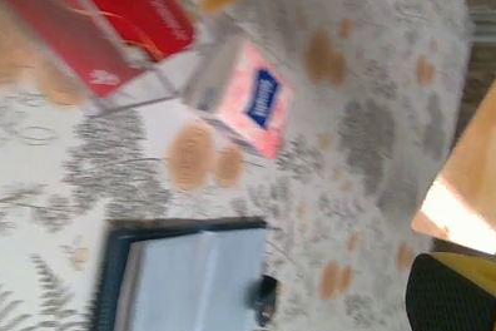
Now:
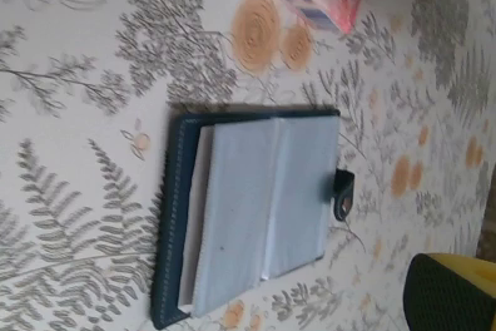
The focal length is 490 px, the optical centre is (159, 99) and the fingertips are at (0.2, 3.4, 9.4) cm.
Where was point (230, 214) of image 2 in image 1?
[156, 321]
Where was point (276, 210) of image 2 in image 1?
[203, 315]
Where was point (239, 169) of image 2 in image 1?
[167, 280]
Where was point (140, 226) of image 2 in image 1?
[74, 330]
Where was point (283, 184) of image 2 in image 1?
[210, 292]
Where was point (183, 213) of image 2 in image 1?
[111, 320]
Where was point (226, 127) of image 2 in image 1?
[155, 242]
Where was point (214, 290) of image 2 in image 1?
out of view
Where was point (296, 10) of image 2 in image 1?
[228, 137]
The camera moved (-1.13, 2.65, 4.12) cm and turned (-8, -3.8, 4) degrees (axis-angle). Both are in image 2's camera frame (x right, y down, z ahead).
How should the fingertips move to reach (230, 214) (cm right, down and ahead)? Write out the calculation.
Match in image 1: (156, 321)
Lens distortion: small
Without the rotation = (156, 321) rotated by (8, 3.8, -4) degrees = (200, 242)
Disparity in x = 200 − 230 = -30 px
Pixels from centre = 200 − 159 = 41 px
Depth = (focal length × move right − pixels from centre × move ahead) ÷ disparity = (490 × (-1.13) − 41 × 4.12) ÷ (-30) = (-553.7 − 168.92) ÷ (-30) = -722.62 ÷ (-30) = 24.1 cm
Right of the camera = (x − centre x) × depth ÷ focal length = (230 − 159) × 24.1 ÷ 490 = 3.5 cm
Down from the camera = (y − centre y) × depth ÷ focal length = (214 − 99) × 24.1 ÷ 490 = 5.7 cm
From the fingertips = (right, down, depth) − fingertips = (3.5, 5.7, 24.1) − (0.2, 3.4, 9.4) = (3.3, 2.3, 14.7) cm
Would closing now pinch that exact spot? no
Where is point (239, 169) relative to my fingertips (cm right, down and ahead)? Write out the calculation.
Match in image 1: (167, 280)
Lens distortion: small
Without the rotation = (167, 280) rotated by (8, 3.8, -4) degrees = (208, 204)
Disparity in y = 204 − 169 = 35 px
Pixels from centre = 204 − 99 = 105 px
Depth = (focal length × move down − pixels from centre × move ahead) ÷ disparity = (490 × 2.65 − 105 × 4.12) ÷ 35 = (1298.5 − 432.6) ÷ 35 = 865.9 ÷ 35 = 24.7 cm
Right of the camera = (x − centre x) × depth ÷ focal length = (239 − 159) × 24.7 ÷ 490 = 4.0 cm
Down from the camera = (y − centre y) × depth ÷ focal length = (169 − 99) × 24.7 ÷ 490 = 3.5 cm
From the fingertips = (right, down, depth) − fingertips = (4.0, 3.5, 24.7) − (0.2, 3.4, 9.4) = (3.8, 0.1, 15.3) cm
Would closing now pinch that exact spot? no
